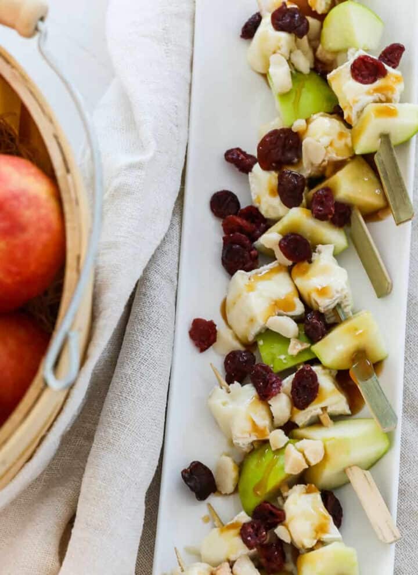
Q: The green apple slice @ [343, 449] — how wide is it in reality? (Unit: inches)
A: Maybe 0.8 in.
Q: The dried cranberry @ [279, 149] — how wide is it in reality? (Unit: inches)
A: Maybe 0.6 in.
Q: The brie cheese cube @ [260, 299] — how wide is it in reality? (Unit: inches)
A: Maybe 1.1 in.
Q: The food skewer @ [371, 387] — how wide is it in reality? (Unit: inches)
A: Maybe 0.3 in.
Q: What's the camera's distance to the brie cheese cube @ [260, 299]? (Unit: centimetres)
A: Close to 40.6 cm.
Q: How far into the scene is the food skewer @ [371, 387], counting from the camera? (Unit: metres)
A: Close to 0.388 m.
